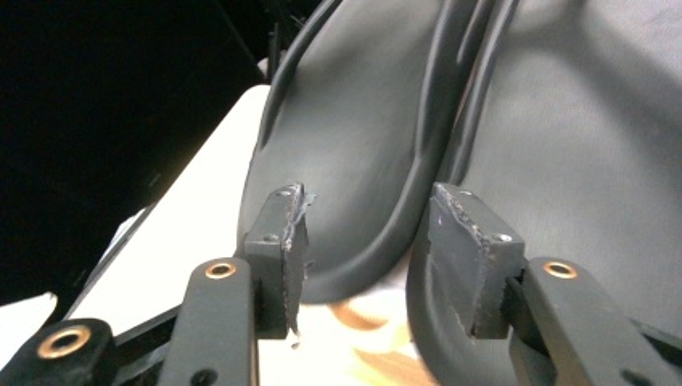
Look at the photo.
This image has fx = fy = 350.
Judging from the image, how far is the surface at (x=209, y=113) from the surface at (x=137, y=253)? In millimeters, please. Answer in JSON. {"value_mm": 962}
How far off is the surface at (x=209, y=113) from whoever took this picture? In millimeters, please. Answer in JSON. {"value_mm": 1292}
What is the depth value of the surface at (x=550, y=296)? In millimeters, please. Answer in JSON. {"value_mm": 64}
Quick one: depth of the surface at (x=68, y=147)? In millimeters, please. Answer in JSON. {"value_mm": 920}
Give the depth of the surface at (x=98, y=225) relative to the camera. In millimeters, please. Answer in JSON. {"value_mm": 1043}
Pick the farther one: the surface at (x=481, y=254) or the surface at (x=629, y=343). Answer in JSON. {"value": "surface at (x=481, y=254)"}
Find the depth of the surface at (x=137, y=253). In millimeters, please. Answer in JSON. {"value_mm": 435}
